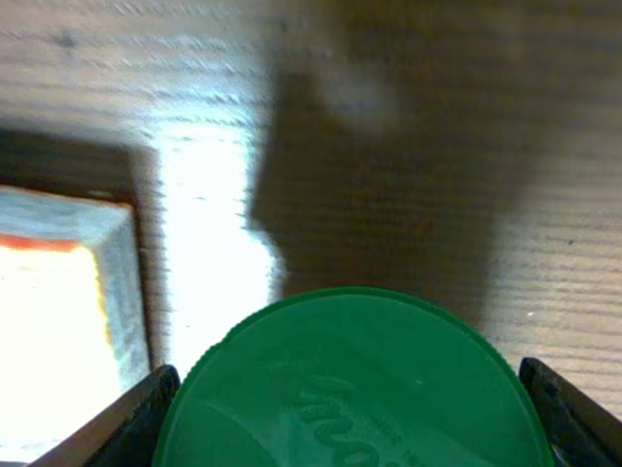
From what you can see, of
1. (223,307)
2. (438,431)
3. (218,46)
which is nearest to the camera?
(438,431)

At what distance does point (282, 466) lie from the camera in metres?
0.076

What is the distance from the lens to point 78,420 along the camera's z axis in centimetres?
12.3

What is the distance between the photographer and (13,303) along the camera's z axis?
10.3cm

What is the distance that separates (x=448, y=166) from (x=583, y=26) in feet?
0.127

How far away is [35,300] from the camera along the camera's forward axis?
4.05 inches

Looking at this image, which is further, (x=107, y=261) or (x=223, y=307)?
(x=223, y=307)

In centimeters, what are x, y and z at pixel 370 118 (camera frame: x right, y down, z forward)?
(1.4, -2.6, 10.4)

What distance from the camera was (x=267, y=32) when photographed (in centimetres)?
9.8

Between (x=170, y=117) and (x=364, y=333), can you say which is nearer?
(x=364, y=333)

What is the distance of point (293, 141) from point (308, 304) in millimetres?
41

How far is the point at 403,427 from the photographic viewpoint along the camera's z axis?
0.076m

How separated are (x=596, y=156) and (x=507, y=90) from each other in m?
0.027

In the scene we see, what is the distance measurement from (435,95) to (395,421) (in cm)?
6.7

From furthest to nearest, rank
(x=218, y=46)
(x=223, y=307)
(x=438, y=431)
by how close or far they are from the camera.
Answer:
(x=223, y=307), (x=218, y=46), (x=438, y=431)

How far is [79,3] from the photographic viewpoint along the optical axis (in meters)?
0.099

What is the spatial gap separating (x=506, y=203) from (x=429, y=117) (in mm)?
29

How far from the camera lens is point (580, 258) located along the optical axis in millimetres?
114

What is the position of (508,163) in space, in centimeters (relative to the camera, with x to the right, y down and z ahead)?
(4.6, -1.6, 10.5)

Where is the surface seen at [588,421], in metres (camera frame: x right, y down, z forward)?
(0.039, 0.026, 0.063)

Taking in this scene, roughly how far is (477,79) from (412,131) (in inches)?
0.68

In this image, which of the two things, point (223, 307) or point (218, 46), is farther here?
point (223, 307)

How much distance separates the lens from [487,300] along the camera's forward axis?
0.124 meters
